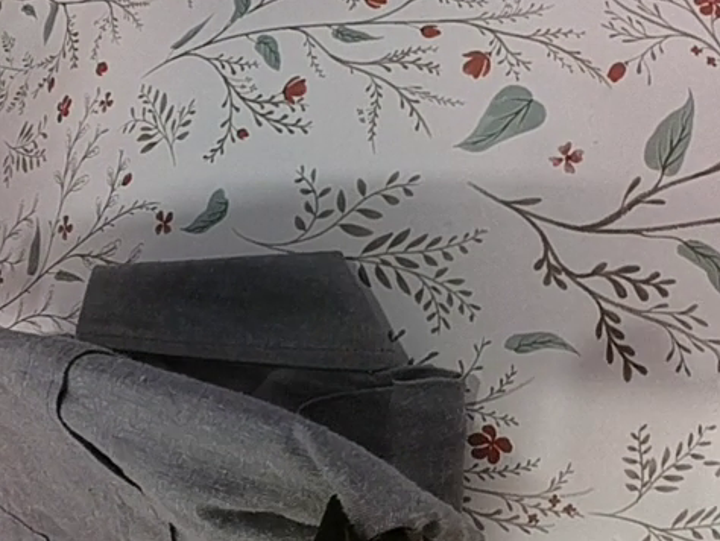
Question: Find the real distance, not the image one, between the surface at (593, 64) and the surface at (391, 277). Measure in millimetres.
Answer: 107

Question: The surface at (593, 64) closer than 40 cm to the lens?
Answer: Yes

